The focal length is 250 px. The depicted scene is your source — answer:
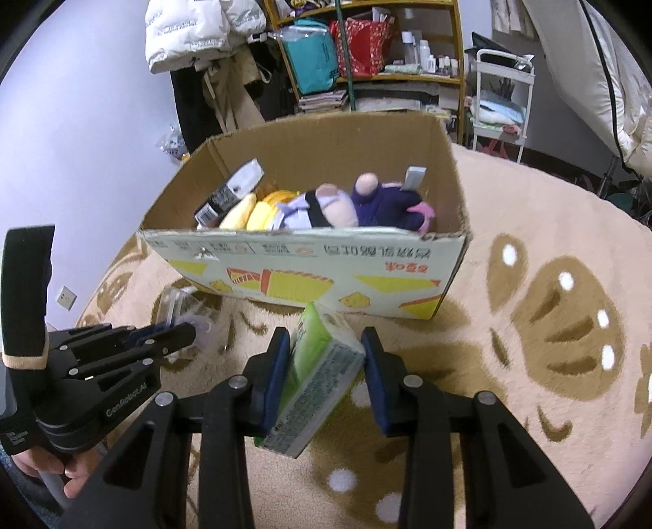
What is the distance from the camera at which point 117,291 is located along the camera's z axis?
31.8cm

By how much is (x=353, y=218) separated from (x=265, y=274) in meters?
0.07

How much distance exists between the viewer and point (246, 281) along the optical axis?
7.80 inches

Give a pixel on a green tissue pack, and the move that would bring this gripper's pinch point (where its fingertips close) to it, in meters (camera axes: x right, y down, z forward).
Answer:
[321,366], offset (-0.002, -0.002, -0.043)

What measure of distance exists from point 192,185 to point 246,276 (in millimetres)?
129

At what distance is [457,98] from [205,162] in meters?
0.96

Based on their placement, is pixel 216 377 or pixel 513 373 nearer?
pixel 513 373

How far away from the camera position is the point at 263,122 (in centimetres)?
94.7

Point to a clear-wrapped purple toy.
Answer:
(191, 321)

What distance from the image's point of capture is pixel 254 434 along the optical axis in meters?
0.06

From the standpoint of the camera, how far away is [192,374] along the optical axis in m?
0.21

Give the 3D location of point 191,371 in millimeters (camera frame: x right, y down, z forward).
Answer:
(-134, 101, 212)

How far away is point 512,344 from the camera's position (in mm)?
163

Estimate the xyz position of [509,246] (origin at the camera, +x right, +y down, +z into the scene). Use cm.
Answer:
(19.3, -2.5, 21.2)

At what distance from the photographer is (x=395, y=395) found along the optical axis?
7.0cm

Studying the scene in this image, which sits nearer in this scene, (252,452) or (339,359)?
(339,359)

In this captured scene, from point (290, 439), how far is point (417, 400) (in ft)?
0.18

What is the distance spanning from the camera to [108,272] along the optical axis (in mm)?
363

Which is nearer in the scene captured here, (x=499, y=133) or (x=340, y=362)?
(x=340, y=362)
